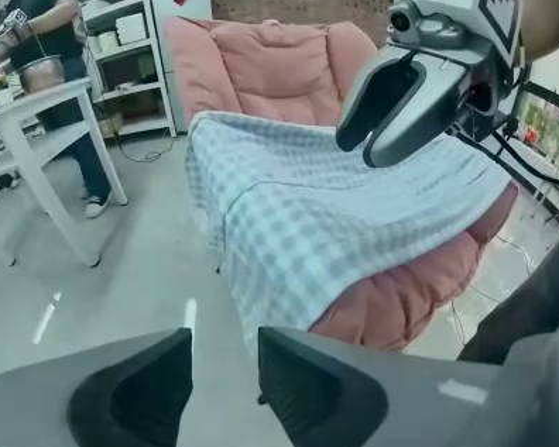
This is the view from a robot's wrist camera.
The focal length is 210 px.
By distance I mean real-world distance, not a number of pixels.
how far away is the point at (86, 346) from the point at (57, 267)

54.5 cm

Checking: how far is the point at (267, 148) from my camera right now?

37.4 cm

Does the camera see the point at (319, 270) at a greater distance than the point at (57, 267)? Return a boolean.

False

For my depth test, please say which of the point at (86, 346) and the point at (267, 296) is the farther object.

The point at (86, 346)

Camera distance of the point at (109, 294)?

68.6 cm

